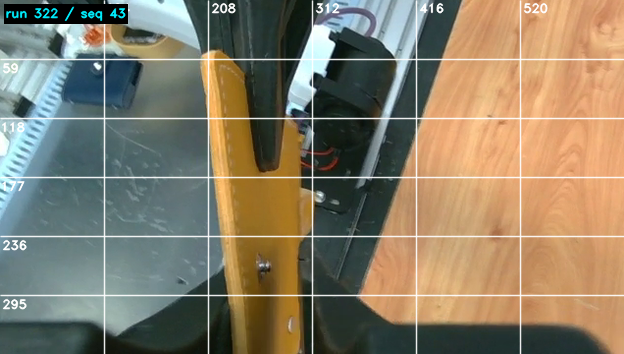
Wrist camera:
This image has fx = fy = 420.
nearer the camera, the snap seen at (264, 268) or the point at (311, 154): snap seen at (264, 268)
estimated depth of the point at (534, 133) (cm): 48.6
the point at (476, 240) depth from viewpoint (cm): 45.7
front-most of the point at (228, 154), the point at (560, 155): point at (228, 154)
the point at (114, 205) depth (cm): 53.7
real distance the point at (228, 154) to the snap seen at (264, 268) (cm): 3.3
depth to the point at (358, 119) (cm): 39.5
